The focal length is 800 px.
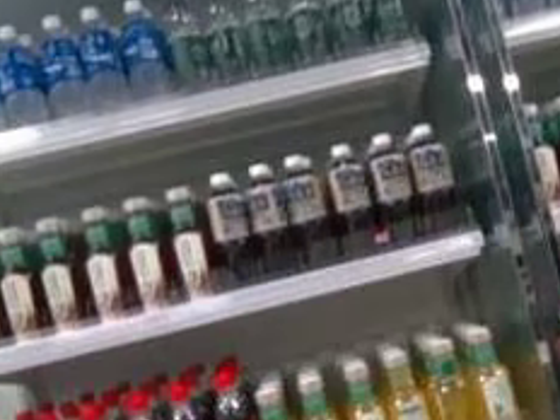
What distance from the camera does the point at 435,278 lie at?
1.582 metres

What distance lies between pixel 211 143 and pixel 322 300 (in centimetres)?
37.0

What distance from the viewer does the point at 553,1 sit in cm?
141.6

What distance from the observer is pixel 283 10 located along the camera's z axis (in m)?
1.431

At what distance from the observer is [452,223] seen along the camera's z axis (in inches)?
52.32

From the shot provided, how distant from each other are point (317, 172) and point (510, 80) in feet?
1.178

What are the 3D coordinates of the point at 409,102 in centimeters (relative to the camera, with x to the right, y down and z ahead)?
(24.7, -20.0, 150.1)

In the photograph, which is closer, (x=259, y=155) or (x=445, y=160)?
(x=445, y=160)

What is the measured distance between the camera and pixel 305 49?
1.405 metres

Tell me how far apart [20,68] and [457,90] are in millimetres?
732

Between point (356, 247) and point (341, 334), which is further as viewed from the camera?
point (341, 334)

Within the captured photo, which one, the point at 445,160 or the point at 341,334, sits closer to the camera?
the point at 445,160

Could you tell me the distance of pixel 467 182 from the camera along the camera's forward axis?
1.313 m

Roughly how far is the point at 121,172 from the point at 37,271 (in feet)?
1.004

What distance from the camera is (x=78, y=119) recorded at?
4.546 feet

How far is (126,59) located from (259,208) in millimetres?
354

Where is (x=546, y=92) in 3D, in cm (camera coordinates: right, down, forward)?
(53.8, -23.4, 157.3)

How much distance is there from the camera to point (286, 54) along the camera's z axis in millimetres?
1411

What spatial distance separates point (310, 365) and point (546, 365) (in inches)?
16.33

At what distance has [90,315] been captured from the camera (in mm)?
1335

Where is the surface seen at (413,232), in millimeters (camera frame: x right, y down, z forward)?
(231, 40, 1343)
